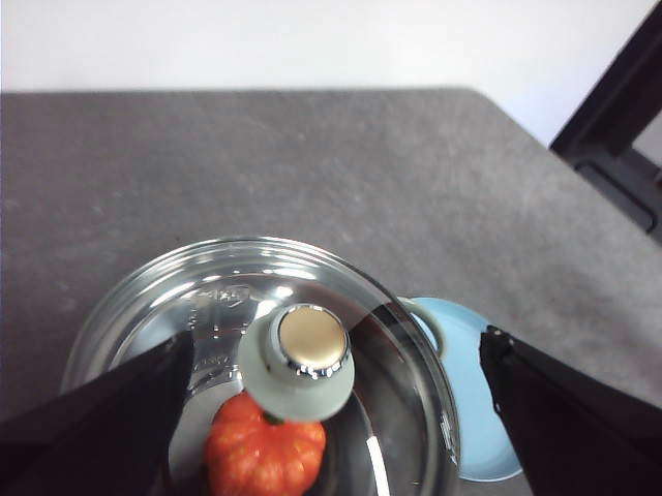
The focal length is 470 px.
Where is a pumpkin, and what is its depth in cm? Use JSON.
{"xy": [264, 455], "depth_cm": 29.4}
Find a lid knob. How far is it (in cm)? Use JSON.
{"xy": [301, 357], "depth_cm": 25.0}
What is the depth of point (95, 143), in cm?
58.9
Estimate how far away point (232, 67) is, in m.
0.752
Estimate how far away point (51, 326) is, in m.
0.416
